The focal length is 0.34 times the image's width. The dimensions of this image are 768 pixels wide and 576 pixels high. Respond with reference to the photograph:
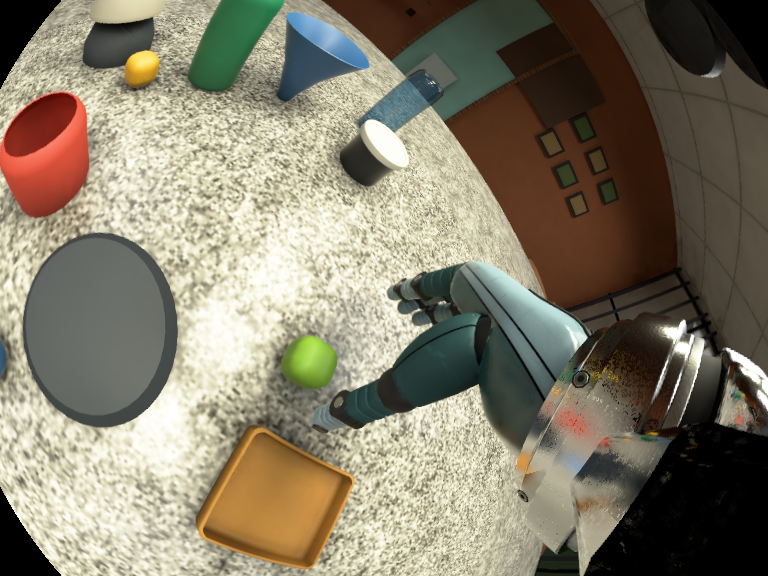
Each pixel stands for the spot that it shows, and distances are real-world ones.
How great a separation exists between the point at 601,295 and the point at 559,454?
5.421 metres

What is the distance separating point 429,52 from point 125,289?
12.521 ft

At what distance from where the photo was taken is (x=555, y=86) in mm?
2028

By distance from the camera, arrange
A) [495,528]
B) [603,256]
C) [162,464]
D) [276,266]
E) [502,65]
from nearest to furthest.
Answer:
[162,464], [276,266], [495,528], [502,65], [603,256]

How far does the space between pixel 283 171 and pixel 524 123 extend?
3.672 metres

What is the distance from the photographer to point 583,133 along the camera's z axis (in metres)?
2.261

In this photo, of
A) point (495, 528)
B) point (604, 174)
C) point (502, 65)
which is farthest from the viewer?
point (604, 174)

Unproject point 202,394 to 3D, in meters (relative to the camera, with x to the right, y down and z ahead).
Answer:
(-0.113, 0.066, 0.125)

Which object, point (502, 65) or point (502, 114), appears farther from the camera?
point (502, 114)

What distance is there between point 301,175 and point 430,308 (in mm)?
184

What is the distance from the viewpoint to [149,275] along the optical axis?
0.108 m

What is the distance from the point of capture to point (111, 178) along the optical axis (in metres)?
0.101

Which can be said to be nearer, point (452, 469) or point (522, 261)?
point (452, 469)

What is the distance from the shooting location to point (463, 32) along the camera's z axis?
199.2cm

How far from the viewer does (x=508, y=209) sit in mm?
3502

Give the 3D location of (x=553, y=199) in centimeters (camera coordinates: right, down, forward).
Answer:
(247.2, -129.1, 309.3)

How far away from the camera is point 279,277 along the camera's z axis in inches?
7.59

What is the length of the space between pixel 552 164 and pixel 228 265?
12.944ft

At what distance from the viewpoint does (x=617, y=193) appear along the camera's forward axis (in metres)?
2.507

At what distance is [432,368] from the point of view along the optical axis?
0.079m

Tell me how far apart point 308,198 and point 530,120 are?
3.678 metres

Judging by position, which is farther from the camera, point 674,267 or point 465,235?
point 674,267

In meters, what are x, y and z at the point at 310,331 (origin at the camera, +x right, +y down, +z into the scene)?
(-0.058, 0.034, 0.199)
